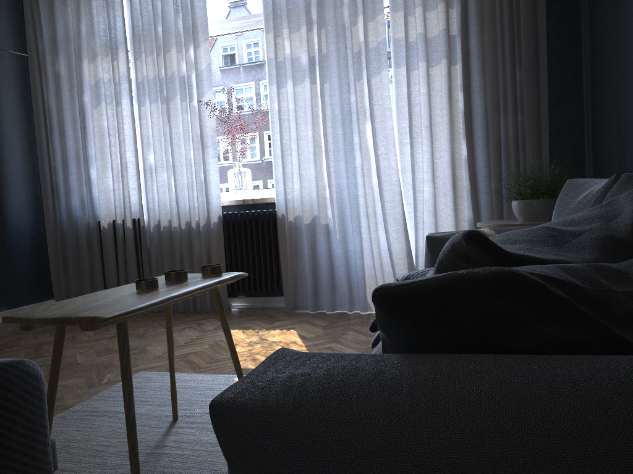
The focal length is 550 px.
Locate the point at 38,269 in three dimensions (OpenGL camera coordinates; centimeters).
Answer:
(-238, -20, -469)

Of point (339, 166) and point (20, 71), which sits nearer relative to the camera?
point (339, 166)

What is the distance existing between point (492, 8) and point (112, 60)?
9.06ft

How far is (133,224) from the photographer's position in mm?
4324

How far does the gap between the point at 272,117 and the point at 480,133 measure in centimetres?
142

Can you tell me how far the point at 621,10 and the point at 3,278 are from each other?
177 inches

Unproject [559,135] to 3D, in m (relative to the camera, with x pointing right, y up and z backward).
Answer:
(1.56, 0.71, -3.51)

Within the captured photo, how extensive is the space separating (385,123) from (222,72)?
1536 mm

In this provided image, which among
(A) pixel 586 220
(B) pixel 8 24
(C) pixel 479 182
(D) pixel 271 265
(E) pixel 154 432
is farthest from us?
(B) pixel 8 24

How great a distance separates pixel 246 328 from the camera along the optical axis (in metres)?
3.50

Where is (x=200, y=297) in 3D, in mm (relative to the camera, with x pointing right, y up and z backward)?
(-878, -395, -4152)

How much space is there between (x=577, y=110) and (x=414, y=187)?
1.12 metres

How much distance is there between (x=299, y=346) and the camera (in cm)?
297

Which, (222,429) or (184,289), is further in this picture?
(184,289)

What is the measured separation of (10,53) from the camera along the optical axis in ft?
14.8

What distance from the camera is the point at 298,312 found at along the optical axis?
3.91 meters

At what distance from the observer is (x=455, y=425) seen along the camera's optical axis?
461 millimetres

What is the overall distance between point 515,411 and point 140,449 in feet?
5.26

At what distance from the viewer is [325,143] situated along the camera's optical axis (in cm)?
374

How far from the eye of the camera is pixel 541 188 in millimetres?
2640

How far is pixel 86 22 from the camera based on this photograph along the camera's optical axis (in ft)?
13.9

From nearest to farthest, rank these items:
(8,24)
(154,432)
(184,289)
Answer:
(184,289)
(154,432)
(8,24)

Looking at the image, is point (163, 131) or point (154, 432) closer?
point (154, 432)
